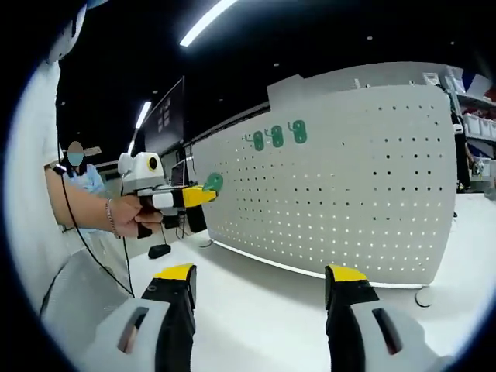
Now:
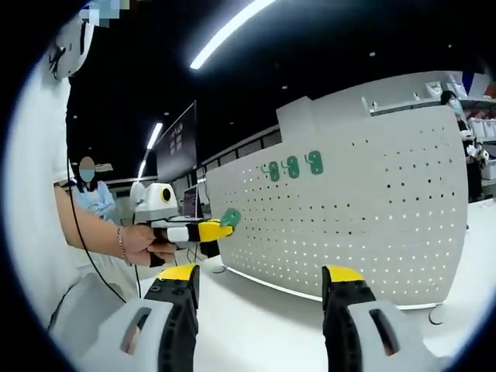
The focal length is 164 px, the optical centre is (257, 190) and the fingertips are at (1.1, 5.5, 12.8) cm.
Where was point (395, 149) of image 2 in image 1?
[383, 121]
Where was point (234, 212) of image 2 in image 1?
[217, 176]
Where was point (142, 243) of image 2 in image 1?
[129, 213]
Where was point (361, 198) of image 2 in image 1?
[347, 168]
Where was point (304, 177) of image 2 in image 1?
[289, 146]
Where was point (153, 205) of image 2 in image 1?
[139, 174]
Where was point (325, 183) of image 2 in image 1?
[310, 152]
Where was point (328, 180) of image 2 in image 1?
[314, 149]
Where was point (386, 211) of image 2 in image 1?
[371, 183]
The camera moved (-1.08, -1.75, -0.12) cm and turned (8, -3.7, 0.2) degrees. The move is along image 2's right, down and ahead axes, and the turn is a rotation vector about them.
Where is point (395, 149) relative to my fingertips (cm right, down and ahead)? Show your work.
In image 1: (383, 121)
Lens distortion: too large to triangulate
Estimated depth: about 18.5 cm
Right of the camera: about 22.0 cm
Down from the camera: about -6.6 cm
Offset = (right, down, depth) - fingertips = (22.0, -6.6, 18.5) - (1.1, 5.5, 12.8) = (20.9, -12.1, 5.7) cm
Between the fingers? no
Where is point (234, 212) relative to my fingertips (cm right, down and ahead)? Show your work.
In image 1: (217, 176)
Lens distortion: too large to triangulate
Estimated depth: about 23.7 cm
Right of the camera = (x - centre x) * depth / focal length = (234 - 257) * 23.7 / 164 = -3.3 cm
Down from the camera = (y - centre y) * depth / focal length = (212 - 190) * 23.7 / 164 = 3.2 cm
Offset = (right, down, depth) - fingertips = (-3.3, 3.2, 23.7) - (1.1, 5.5, 12.8) = (-4.4, -2.3, 10.9) cm
Between the fingers? no
